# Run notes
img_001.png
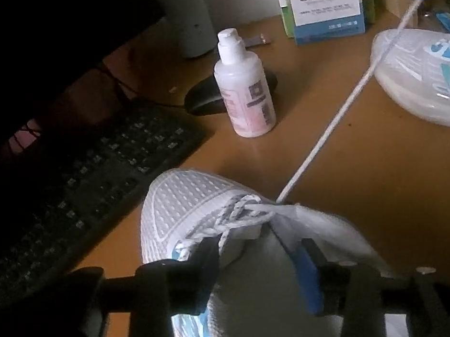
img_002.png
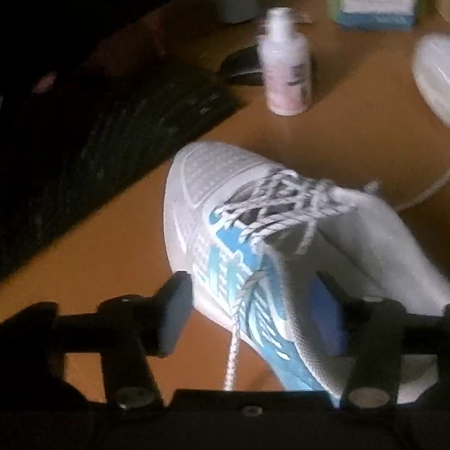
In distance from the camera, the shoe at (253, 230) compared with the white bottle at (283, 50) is closer.
